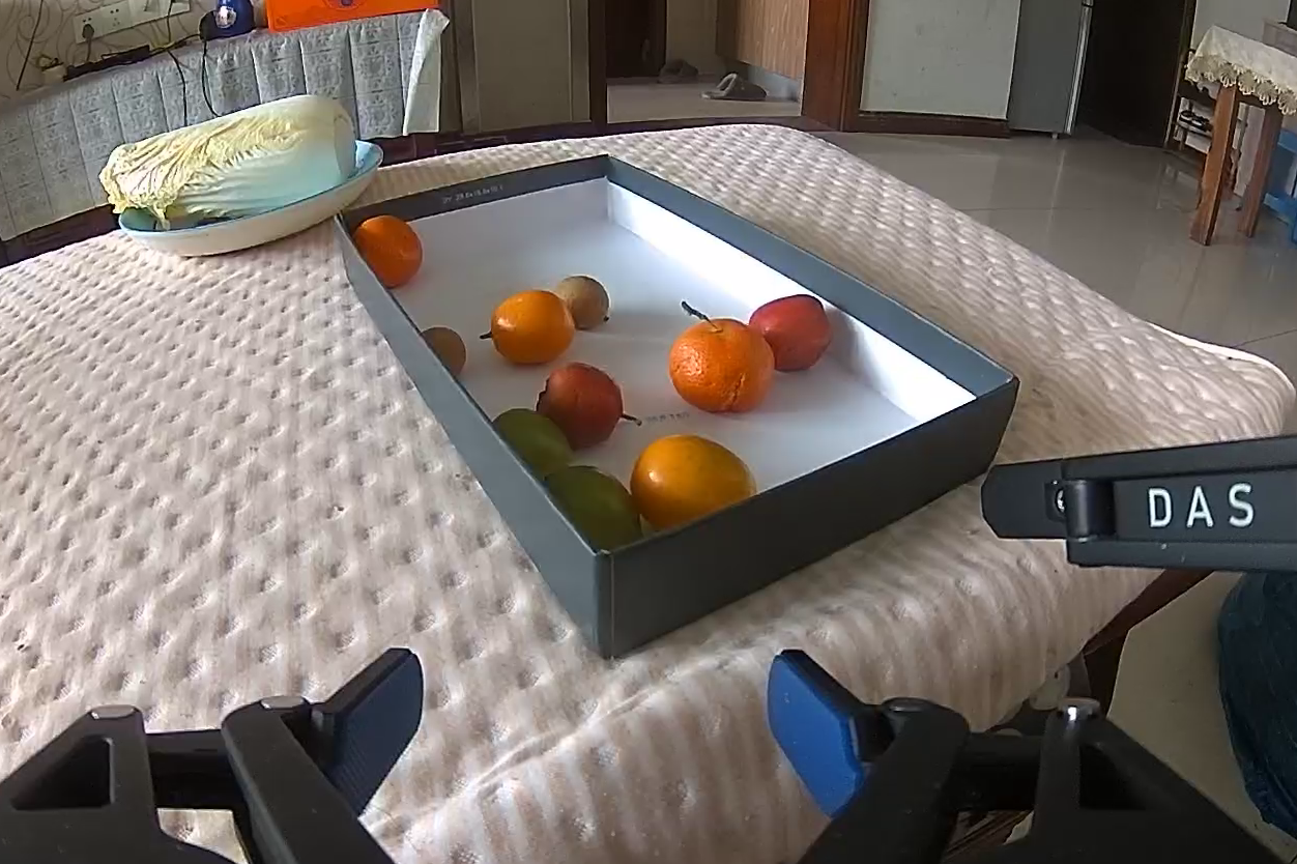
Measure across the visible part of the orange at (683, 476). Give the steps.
Actual span ≈ 3.4 cm
Edges: (632, 496), (736, 456)
Span in the image = √((736 − 632)² + (496 − 456)²) = 111 px
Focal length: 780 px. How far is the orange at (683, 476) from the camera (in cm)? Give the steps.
Distance = focal length × actual span ÷ span in the image = 780 × 3.4 ÷ 111 = 23.9 cm
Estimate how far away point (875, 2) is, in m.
2.175
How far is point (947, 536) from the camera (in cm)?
23.2
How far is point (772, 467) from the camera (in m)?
0.272
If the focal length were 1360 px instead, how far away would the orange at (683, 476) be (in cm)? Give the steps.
Distance = focal length × actual span ÷ span in the image = 1360 × 3.4 ÷ 111 = 41.7 cm
